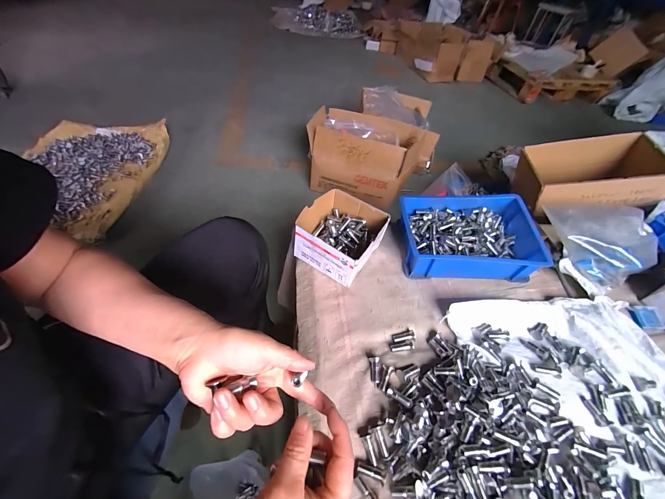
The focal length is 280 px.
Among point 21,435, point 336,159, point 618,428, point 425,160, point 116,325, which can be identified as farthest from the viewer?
point 425,160

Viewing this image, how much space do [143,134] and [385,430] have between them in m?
1.58

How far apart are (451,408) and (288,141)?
4.306 ft

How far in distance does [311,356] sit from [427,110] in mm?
1327

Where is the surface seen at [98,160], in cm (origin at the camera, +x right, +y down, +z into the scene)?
(-99.0, -37.7, 119.7)

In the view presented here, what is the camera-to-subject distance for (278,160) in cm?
136.1

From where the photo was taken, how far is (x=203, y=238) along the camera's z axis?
0.42 metres

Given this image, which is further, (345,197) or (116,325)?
(345,197)

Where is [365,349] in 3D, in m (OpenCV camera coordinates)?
(0.053, 0.162, 0.457)

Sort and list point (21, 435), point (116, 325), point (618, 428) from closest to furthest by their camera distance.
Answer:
point (21, 435), point (116, 325), point (618, 428)

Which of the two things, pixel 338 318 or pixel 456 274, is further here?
pixel 456 274

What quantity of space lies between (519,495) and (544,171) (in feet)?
3.21

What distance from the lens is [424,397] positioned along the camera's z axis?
0.40 meters

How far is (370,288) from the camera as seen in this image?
0.53 m

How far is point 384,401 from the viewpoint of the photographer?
40.1 cm

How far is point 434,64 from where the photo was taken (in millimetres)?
2353

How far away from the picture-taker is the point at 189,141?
161.0 cm

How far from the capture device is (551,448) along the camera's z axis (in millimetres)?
371

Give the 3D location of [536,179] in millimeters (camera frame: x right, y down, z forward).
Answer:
(729, -251, 1010)

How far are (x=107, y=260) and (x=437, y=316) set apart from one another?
482 millimetres

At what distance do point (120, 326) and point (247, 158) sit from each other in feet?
4.02

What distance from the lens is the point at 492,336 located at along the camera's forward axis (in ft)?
1.61

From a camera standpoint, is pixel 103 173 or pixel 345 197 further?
pixel 103 173
